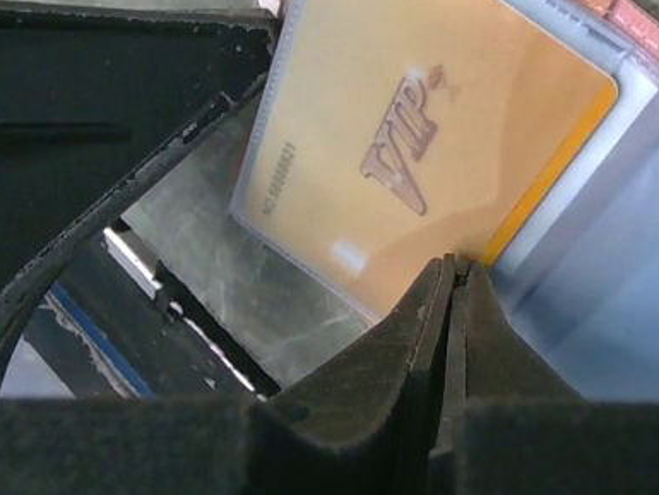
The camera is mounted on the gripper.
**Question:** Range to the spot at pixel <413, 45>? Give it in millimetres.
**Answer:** roughly 126mm

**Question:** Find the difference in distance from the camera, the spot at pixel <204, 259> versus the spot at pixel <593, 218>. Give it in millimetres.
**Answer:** roughly 115mm

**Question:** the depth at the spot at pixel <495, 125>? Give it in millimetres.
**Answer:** roughly 124mm

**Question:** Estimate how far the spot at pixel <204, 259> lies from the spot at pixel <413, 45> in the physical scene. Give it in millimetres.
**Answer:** roughly 127mm

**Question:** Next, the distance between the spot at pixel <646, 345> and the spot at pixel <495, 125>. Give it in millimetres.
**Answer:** roughly 46mm

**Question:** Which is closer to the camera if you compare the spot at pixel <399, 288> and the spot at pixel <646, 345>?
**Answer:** the spot at pixel <646, 345>

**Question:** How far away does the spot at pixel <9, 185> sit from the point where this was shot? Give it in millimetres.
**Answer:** roughly 151mm

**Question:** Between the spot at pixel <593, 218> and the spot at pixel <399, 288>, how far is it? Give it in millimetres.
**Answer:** roughly 53mm

